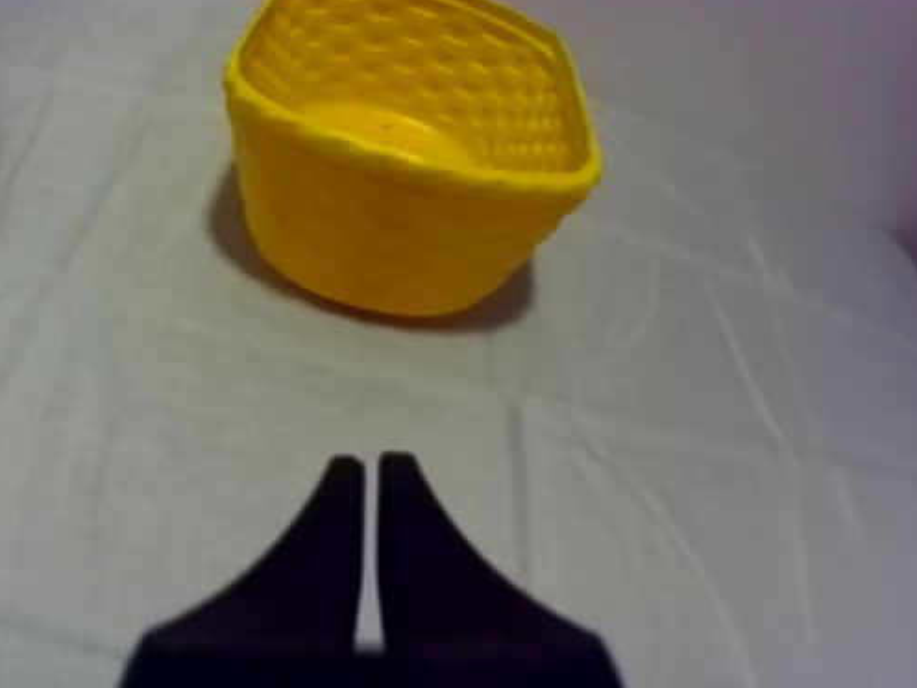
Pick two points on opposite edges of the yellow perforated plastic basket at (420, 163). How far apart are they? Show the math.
True size ≈ 16.7 cm
Opposite edges: (235, 154), (599, 154)
Size in the image = 599 - 235 = 364 px
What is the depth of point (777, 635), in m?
0.305
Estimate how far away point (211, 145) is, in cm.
41.0
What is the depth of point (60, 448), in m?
0.264
